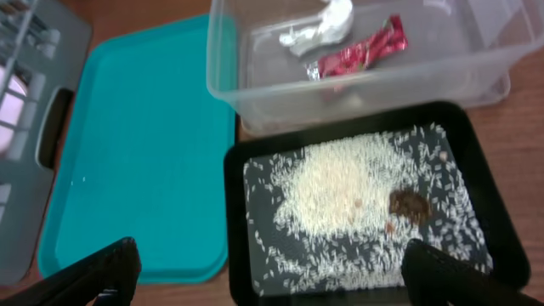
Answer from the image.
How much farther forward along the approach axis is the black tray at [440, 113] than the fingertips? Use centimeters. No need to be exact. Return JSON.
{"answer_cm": 23}
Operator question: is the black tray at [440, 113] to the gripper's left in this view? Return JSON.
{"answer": false}
